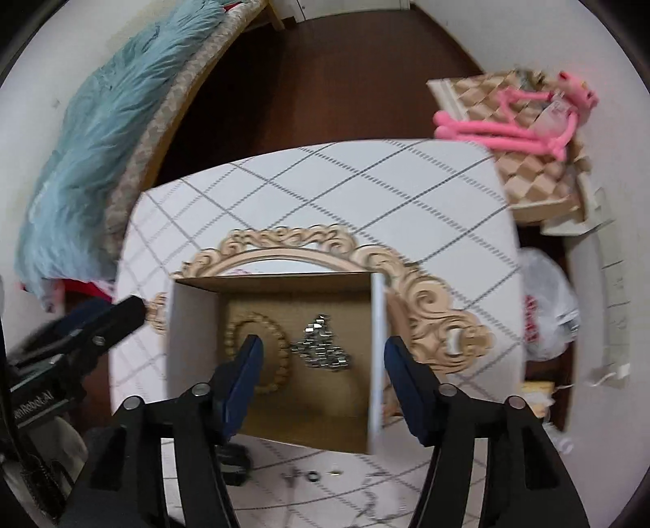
How much further away from here is point <246, 252> than the open cardboard box at <297, 414>, in cm? Leave out the unit. 5.7
Range to point <343, 306>, in cm? Leave out the unit. 22.0
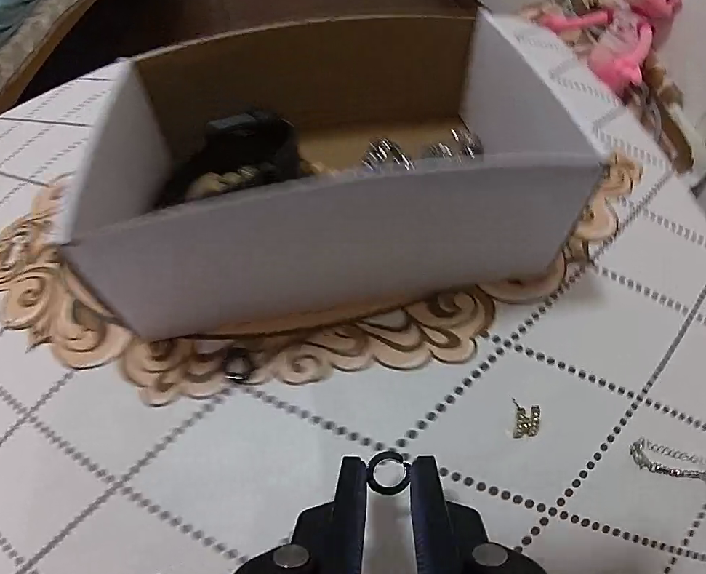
Range to the small gold charm at <527, 421>, in cm? Leave out the unit. 15.1
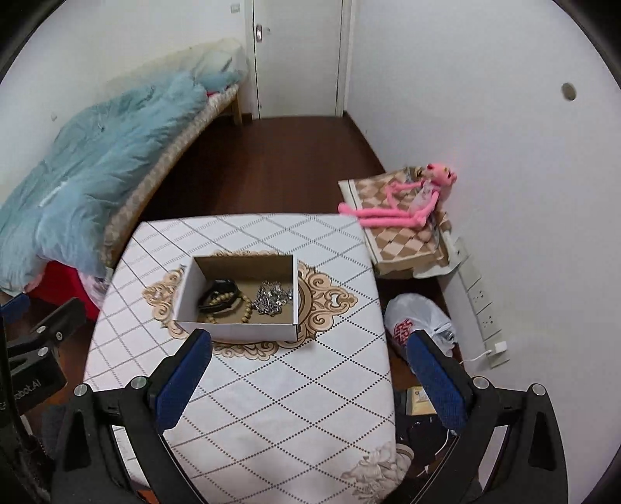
Range to the pink plush toy at <404, 202>, in cm? Leave out the unit. 91.2
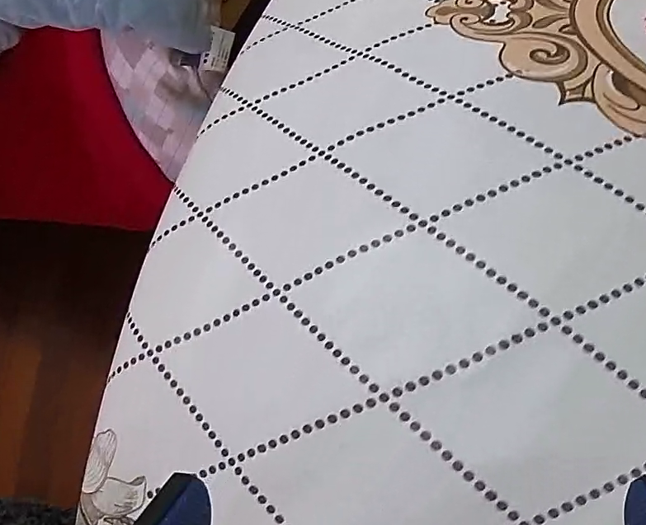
Range to the table at <411, 264>, in cm? Leave out the unit. 18.3
